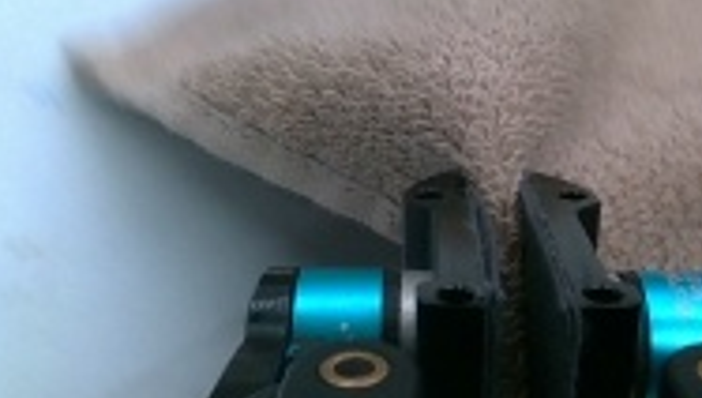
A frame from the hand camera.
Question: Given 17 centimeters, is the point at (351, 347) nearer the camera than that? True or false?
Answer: True.

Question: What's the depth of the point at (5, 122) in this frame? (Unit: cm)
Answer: 16.7 centimeters.

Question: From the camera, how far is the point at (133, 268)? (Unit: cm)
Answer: 15.2 centimeters.

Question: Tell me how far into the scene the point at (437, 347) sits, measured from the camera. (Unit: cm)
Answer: 8.1 centimeters.

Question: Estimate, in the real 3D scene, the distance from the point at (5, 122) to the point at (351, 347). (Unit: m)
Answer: 0.117 meters.

